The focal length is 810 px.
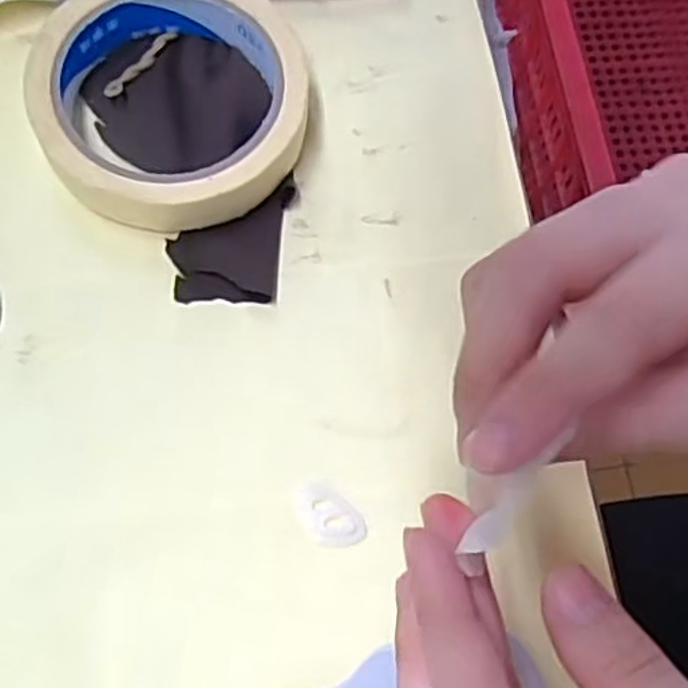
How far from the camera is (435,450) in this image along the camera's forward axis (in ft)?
0.902

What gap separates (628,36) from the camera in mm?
864

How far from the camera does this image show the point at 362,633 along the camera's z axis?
249mm

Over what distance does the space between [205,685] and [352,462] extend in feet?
0.274

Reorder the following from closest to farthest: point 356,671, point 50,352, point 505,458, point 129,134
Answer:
point 505,458
point 356,671
point 50,352
point 129,134

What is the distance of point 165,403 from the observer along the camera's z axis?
0.891ft

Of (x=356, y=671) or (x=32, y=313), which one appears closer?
(x=356, y=671)

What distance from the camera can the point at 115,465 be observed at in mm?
261

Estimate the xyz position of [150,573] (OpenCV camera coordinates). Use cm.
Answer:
(-6.0, 7.2, 25.0)

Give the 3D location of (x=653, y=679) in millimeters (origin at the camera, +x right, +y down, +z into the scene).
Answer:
(64, 69, 166)

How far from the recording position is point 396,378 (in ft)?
0.929

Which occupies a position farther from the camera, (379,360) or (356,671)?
(379,360)

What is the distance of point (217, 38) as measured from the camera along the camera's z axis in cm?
32.4

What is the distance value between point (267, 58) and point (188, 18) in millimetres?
37

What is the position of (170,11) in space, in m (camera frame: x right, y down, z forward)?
(-0.066, -0.126, 0.314)

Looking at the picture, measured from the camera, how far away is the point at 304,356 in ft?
0.929

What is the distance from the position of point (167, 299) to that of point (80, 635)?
11.4 cm

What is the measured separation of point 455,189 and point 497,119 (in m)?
0.038

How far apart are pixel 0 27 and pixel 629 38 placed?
2.359ft

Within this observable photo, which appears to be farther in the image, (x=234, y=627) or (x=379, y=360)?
(x=379, y=360)

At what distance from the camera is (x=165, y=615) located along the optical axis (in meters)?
0.246

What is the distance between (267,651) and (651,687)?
0.120m

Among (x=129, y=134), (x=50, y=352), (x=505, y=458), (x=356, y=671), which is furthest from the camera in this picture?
(x=129, y=134)
